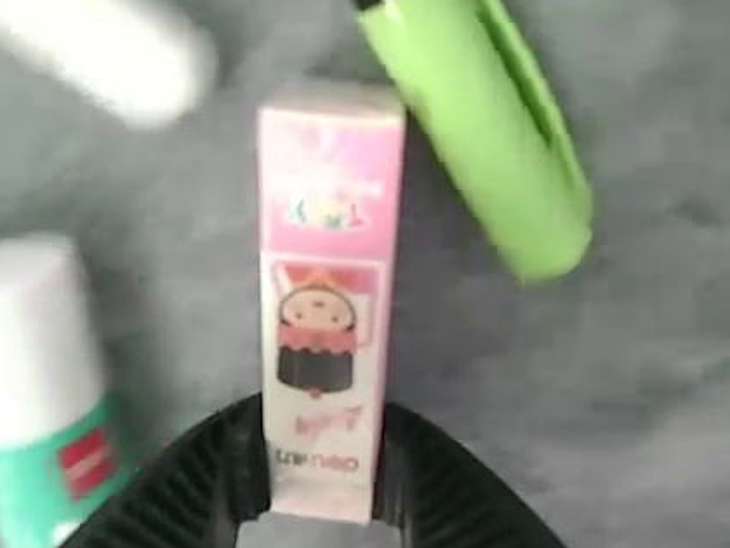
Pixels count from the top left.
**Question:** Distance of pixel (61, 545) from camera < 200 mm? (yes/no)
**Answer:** yes

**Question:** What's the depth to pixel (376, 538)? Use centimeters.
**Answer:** about 13.6 cm

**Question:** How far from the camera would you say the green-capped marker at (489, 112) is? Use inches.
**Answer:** about 3.9 in

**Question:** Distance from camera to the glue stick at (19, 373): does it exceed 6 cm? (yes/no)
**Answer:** yes

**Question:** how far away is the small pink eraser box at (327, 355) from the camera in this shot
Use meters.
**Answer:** about 0.106 m

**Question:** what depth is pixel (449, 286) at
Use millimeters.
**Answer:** about 116 mm

